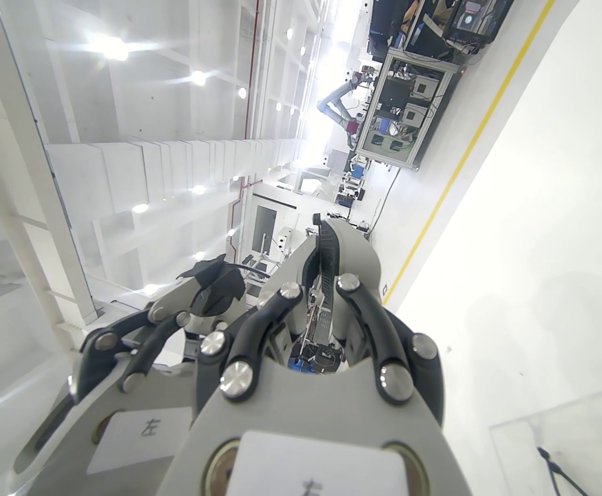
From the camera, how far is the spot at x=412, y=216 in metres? The depth is 2.61 meters.
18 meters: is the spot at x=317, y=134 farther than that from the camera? no
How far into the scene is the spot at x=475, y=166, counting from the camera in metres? That's 1.61 meters.
